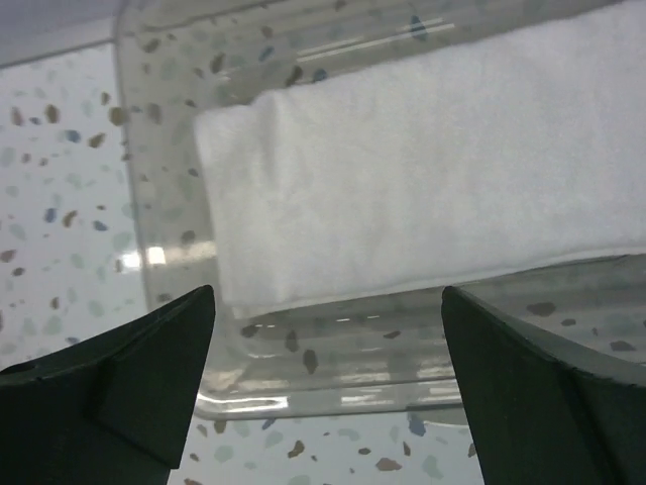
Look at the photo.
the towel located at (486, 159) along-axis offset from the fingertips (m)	0.157
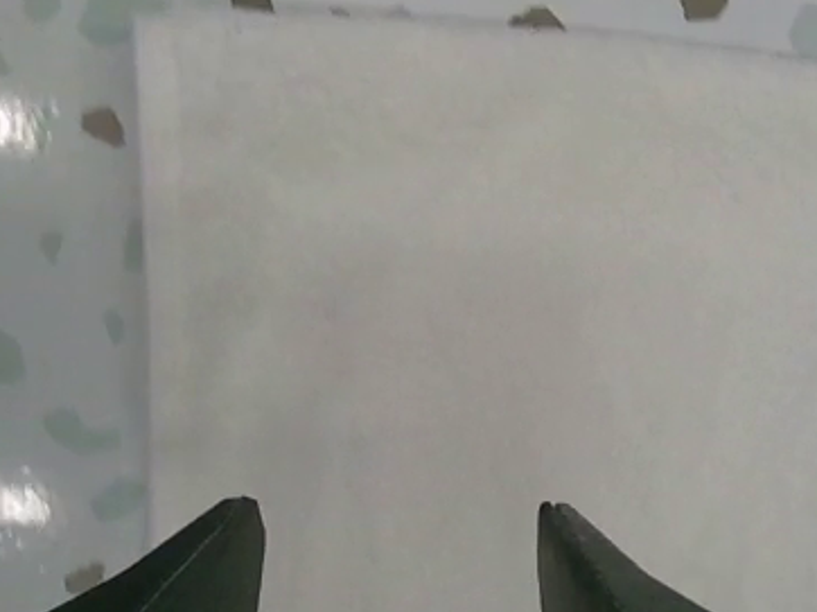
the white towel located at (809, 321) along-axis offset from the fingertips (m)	0.125
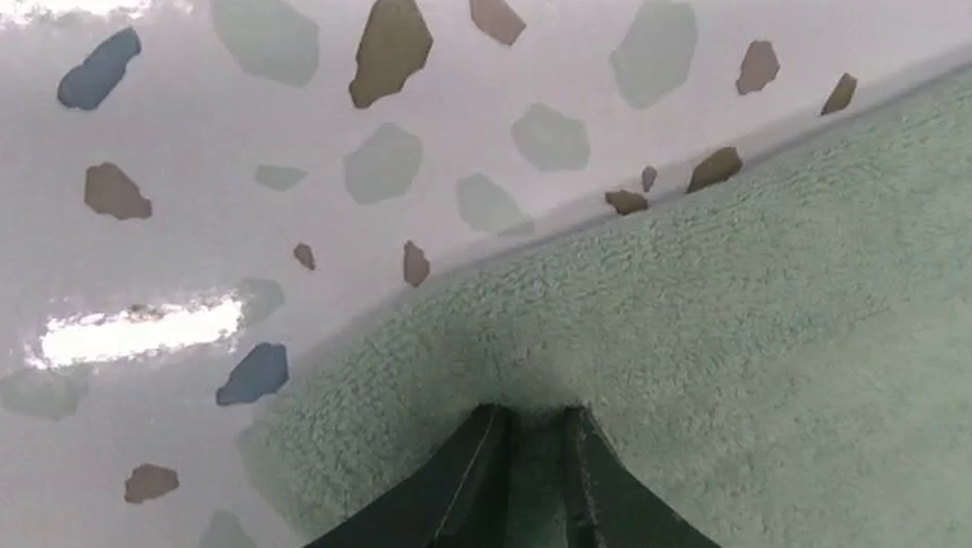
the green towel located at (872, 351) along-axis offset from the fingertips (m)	0.018
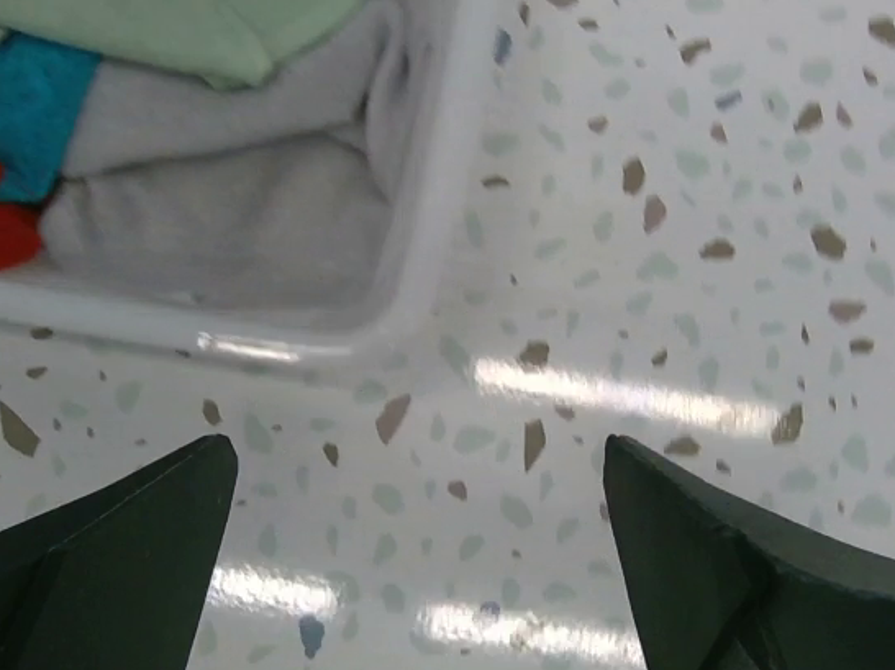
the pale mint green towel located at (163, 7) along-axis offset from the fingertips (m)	0.213
